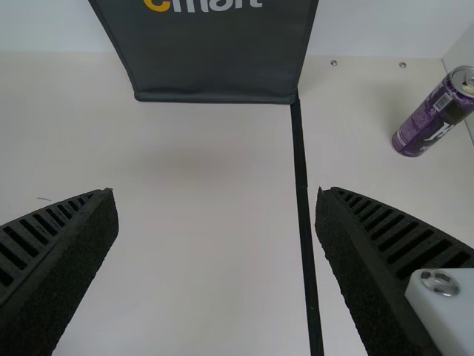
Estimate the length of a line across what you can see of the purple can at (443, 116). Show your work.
Physical span ~ 5.5 cm
Endpoints: (425, 99), (454, 126)
Span in pixels = sqrt((454 - 425)**2 + (126 - 99)**2) = 40 px
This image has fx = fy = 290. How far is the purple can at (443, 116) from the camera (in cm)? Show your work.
Depth = focal length * physical span / span in pixels = 290 * 5.5 / 40 = 39.9 cm
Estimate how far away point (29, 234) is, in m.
0.081
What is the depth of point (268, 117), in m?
0.525
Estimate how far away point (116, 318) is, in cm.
38.5
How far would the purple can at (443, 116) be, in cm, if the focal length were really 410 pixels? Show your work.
Depth = focal length * physical span / span in pixels = 410 * 5.5 / 40 = 56.4 cm
